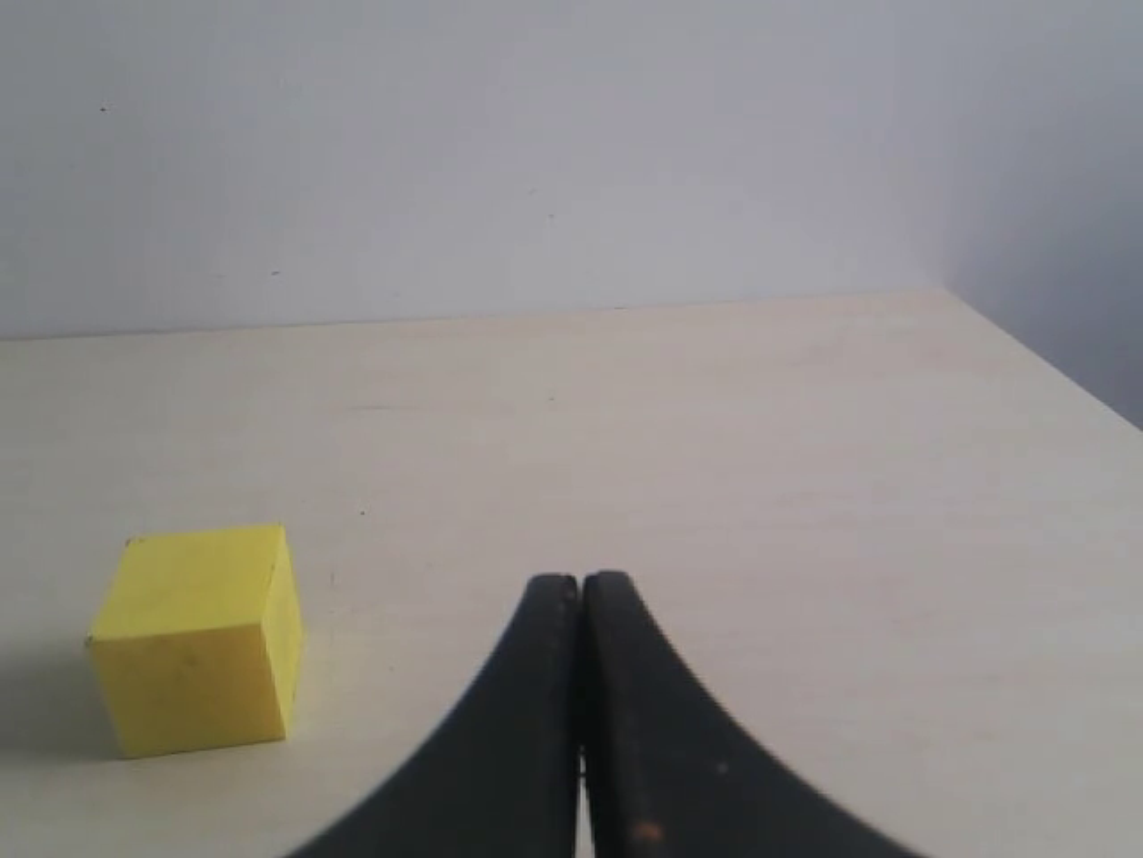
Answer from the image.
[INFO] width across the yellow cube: 0.07m
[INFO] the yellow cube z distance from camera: 0.30m
